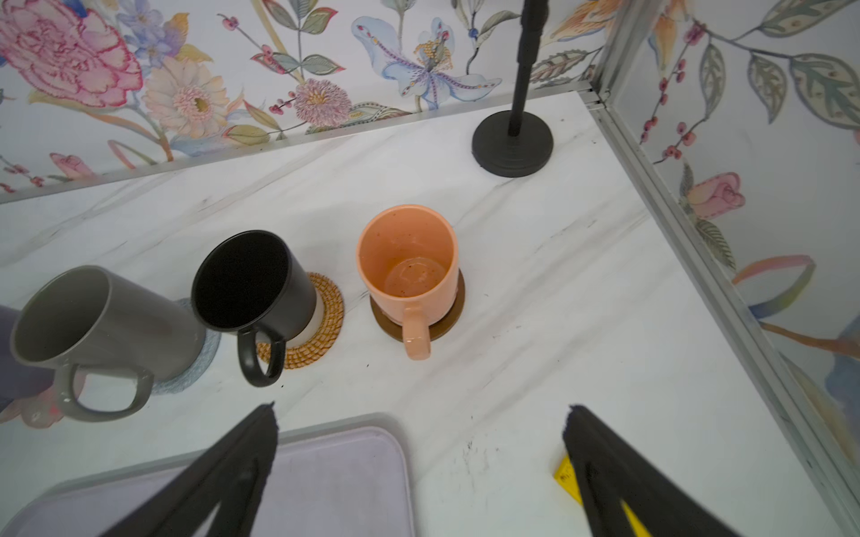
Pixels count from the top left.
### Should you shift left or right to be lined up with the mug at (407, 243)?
Left, no doubt.

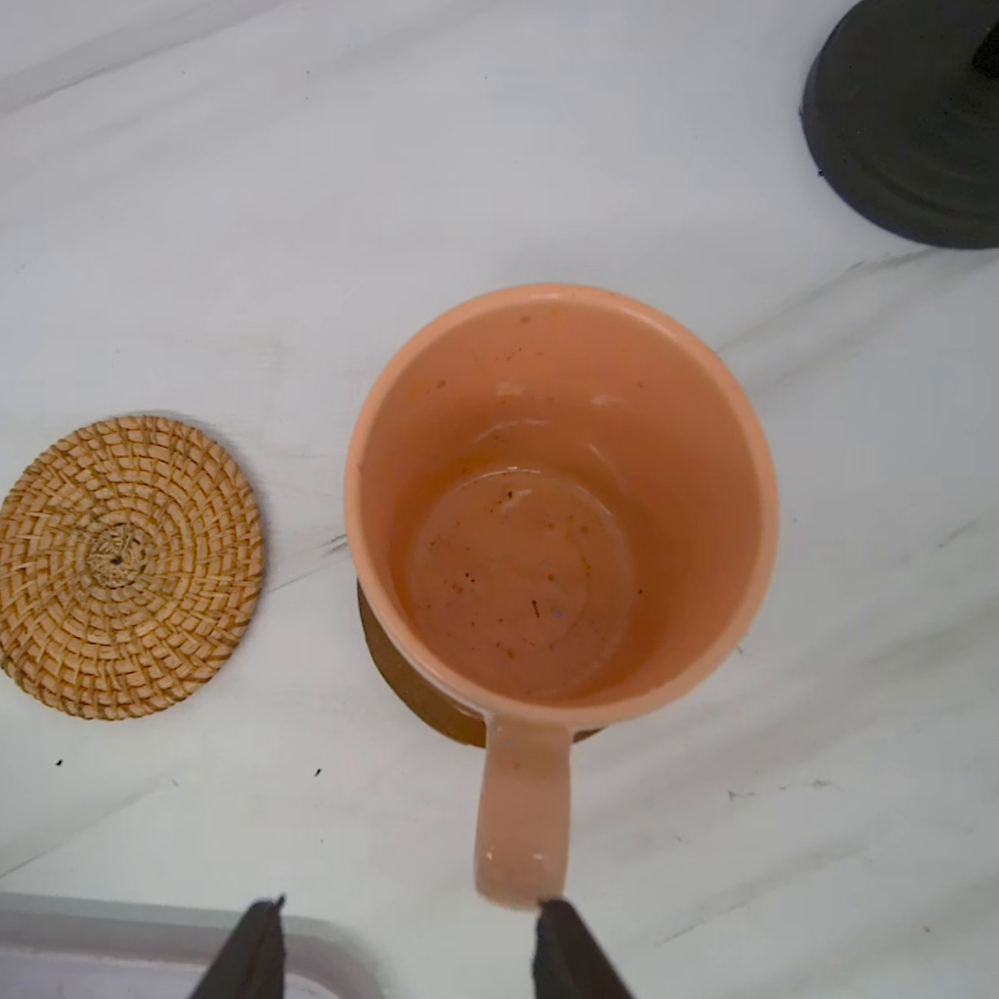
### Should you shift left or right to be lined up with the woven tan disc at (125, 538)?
Left, no doubt.

